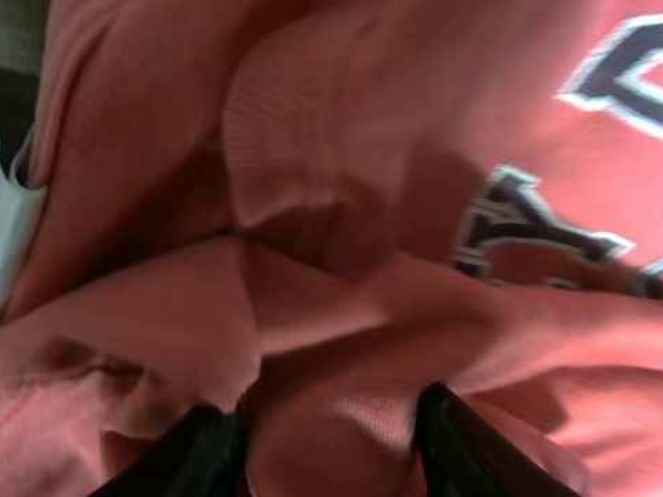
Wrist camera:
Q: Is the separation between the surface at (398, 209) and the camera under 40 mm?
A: nope
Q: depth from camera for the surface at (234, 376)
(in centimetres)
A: 8.1 cm
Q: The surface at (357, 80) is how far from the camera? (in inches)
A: 3.1 in
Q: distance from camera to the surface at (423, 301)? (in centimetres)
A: 9.2 cm
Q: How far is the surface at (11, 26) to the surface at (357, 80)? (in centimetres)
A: 5.9 cm
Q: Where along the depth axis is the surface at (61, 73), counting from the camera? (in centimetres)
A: 7.5 cm
